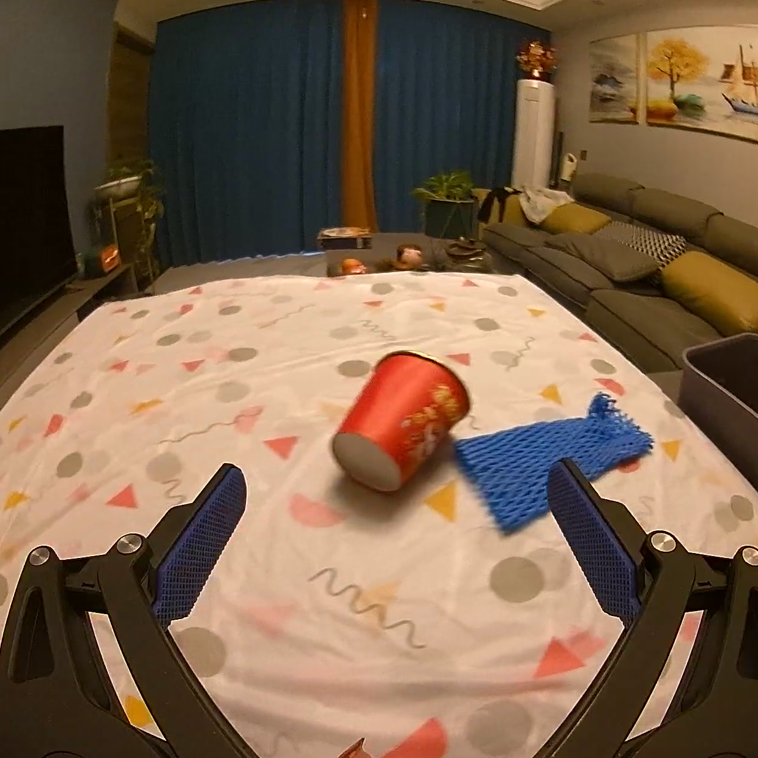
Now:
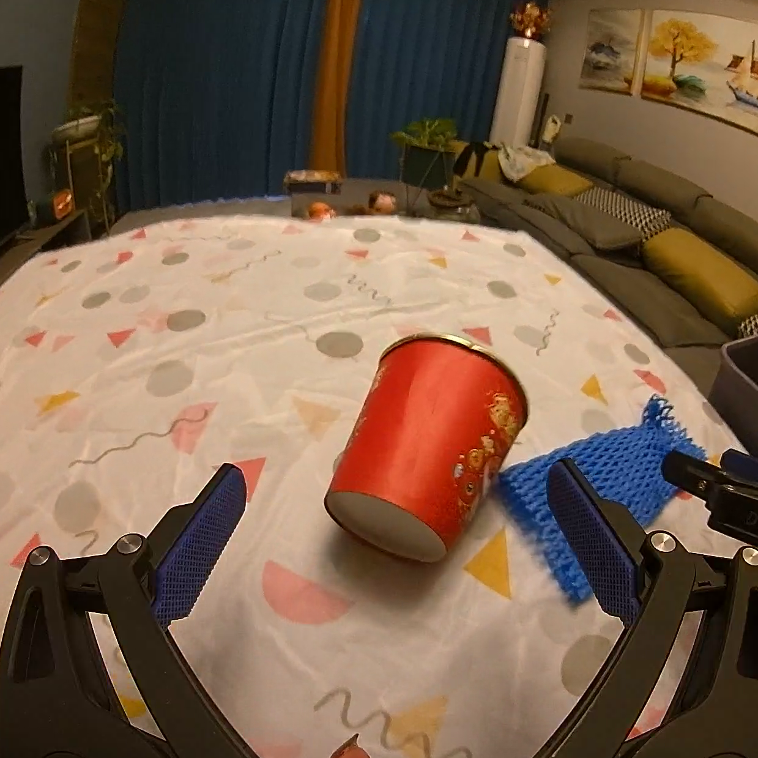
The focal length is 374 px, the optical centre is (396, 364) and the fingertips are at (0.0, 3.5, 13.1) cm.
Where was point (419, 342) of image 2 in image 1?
[395, 355]
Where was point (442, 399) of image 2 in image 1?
[401, 386]
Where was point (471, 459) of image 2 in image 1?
[415, 419]
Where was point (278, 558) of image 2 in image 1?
[301, 491]
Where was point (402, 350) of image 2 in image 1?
[385, 362]
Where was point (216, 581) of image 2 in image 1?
[258, 503]
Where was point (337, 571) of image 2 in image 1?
[338, 498]
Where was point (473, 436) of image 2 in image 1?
[419, 407]
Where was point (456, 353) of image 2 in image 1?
[418, 361]
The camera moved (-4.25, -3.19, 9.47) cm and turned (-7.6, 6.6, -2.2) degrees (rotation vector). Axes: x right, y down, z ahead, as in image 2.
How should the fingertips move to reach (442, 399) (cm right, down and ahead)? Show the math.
Same point in image 1: (401, 386)
Lens distortion: small
Corrected for the turn = (401, 386) rotated by (7.6, -6.6, 2.2) degrees = (358, 336)
Parallax in x = 358 - 442 = -84 px
Pixels from centre = 358 - 396 = -38 px
Depth = (focal length · move right - pixels from centre · move ahead) / parallax = (374 · (-4.25) - (-38) · 9.47) / (-84) = (-1589.5 - (-359.86)) / (-84) = -1229.64 / (-84) = 14.6 cm
Right of the camera = (x - centre x) · depth / focal length = (442 - 396) · 14.6 / 374 = 1.8 cm
Down from the camera = (y - centre y) · depth / focal length = (399 - 364) · 14.6 / 374 = 1.4 cm
Offset = (right, down, depth) - fingertips = (1.8, 1.4, 14.6) - (0.0, 3.5, 13.1) = (1.8, -2.1, 1.5) cm
Is that point where the fingertips would close? no
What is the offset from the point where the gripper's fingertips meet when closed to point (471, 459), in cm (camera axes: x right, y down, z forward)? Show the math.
Same point in image 1: (415, 419)
Lens distortion: small
Corrected for the turn = (415, 419) rotated by (7.6, -6.6, 2.2) degrees = (371, 369)
Parallax in x = 371 - 471 = -100 px
Pixels from centre = 371 - 396 = -25 px
Depth = (focal length · move right - pixels from centre · move ahead) / parallax = (374 · (-4.25) - (-25) · 9.47) / (-100) = (-1589.5 - (-236.75)) / (-100) = -1352.75 / (-100) = 13.5 cm
Right of the camera ≈ 2.8 cm
Down from the camera ≈ 3.6 cm
Offset = (right, down, depth) - fingertips = (2.8, 3.6, 13.5) - (0.0, 3.5, 13.1) = (2.8, 0.1, 0.4) cm
Is that point where the fingertips would close? maybe
